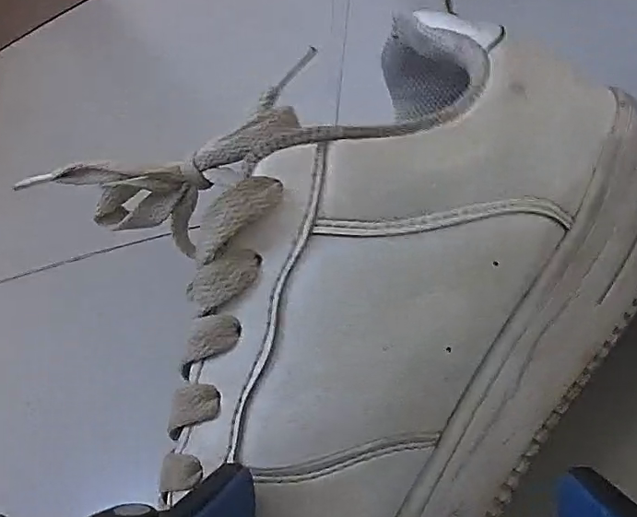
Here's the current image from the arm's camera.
### What's the range from the camera to pixel <583, 54>? Give it in cm.
31.7

### Which is the more distant of pixel <443, 405> and pixel <309, 47>?
pixel <309, 47>

### How far away does pixel <282, 251> sit from the point where this was shot? Give it in cm.
13.5

### Can you see whether pixel <477, 176> or pixel <123, 62> is farther from the camera?
pixel <123, 62>

### Give the depth of pixel <261, 375> relative to the camera. Give it in cm.
13.2

### how far pixel <583, 54> from pixel <309, 47>
Give it in cm.
17.0

### How far from pixel <443, 405> is pixel <282, 251>? Give it in cm.
4.3

